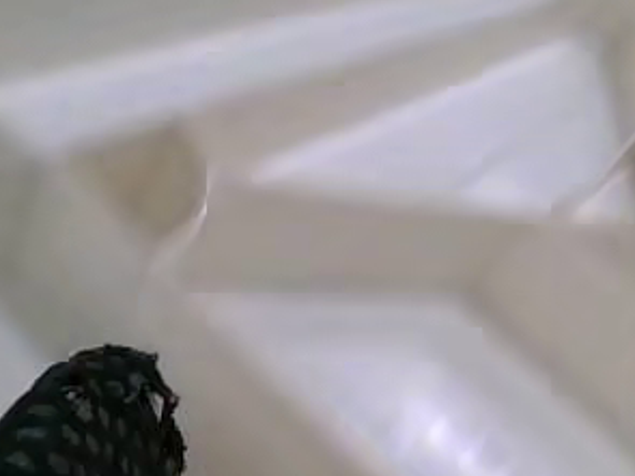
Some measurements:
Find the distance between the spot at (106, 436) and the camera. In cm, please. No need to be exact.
Along the camera's viewing axis, the spot at (106, 436) is 8 cm out.
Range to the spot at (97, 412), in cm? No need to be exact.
From where the picture was taken, the spot at (97, 412) is about 8 cm away.
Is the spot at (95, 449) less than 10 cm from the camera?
Yes
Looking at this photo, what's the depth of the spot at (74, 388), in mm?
In this image, the depth of the spot at (74, 388) is roughly 83 mm.
